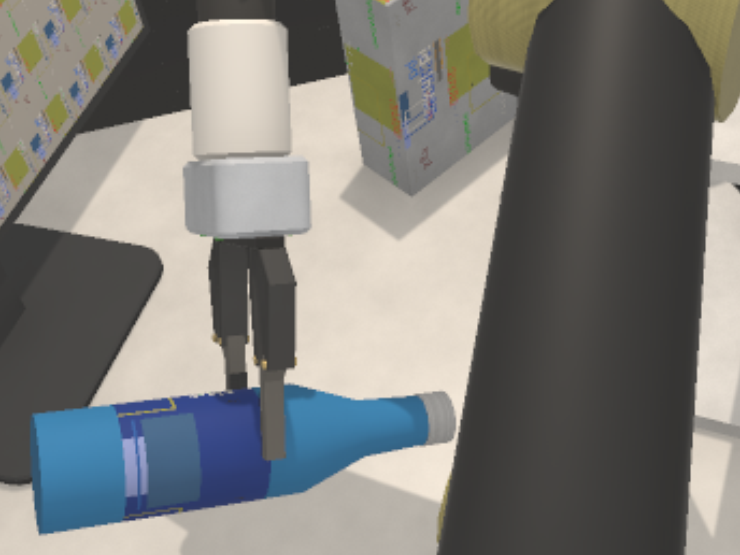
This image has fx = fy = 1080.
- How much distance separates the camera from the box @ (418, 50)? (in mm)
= 802
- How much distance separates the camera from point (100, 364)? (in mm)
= 819
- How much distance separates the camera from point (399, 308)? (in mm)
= 832
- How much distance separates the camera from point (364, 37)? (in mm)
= 801
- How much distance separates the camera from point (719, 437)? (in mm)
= 732
